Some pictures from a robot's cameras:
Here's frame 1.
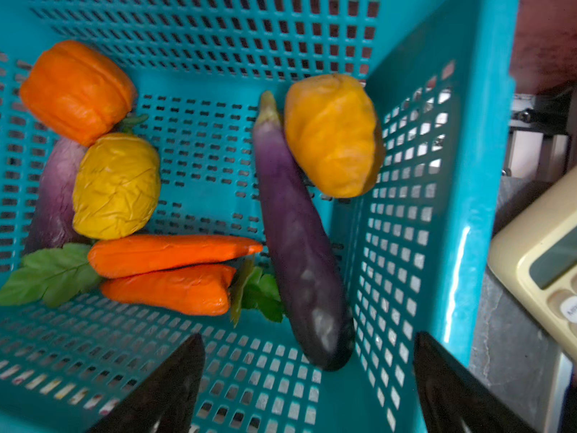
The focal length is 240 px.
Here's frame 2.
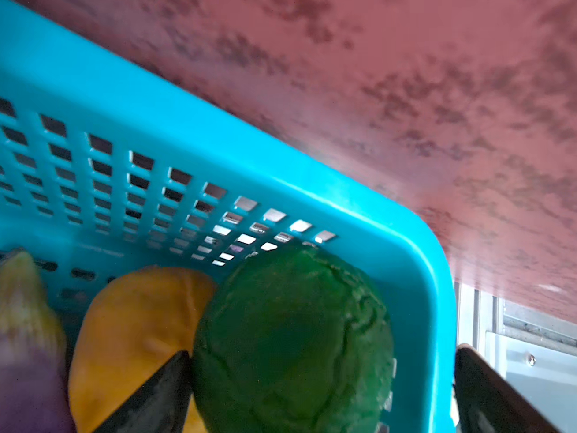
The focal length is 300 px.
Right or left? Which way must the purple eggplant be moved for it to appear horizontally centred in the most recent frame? right
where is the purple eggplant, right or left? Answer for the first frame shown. left
